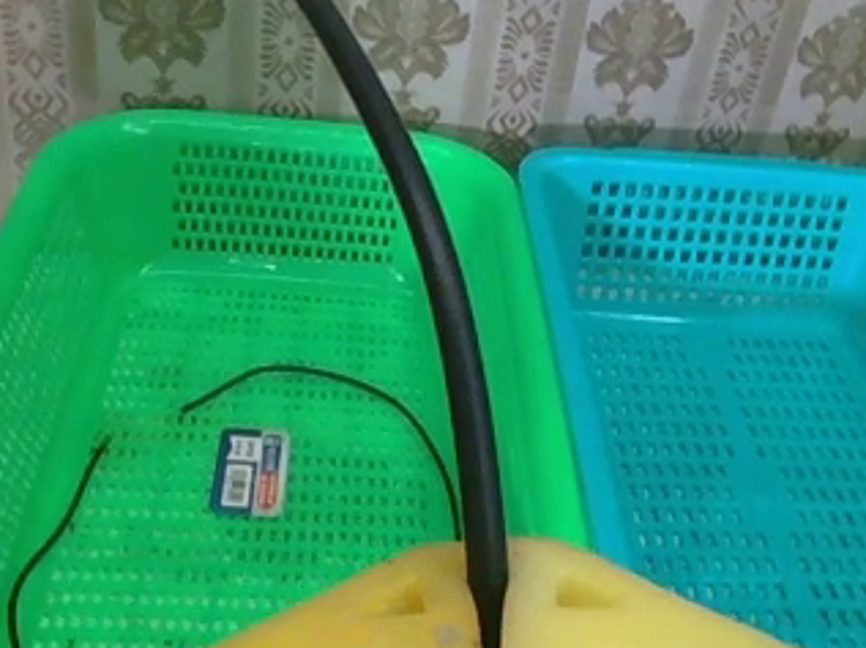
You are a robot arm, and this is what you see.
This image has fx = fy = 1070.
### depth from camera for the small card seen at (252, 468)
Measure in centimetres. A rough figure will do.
53 centimetres.

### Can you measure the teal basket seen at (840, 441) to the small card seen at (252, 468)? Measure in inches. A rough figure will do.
13 inches.

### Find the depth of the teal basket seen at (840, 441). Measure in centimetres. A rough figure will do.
61 centimetres.

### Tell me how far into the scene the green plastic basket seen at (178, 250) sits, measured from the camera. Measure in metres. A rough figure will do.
0.65 metres.

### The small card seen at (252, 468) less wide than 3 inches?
Yes.

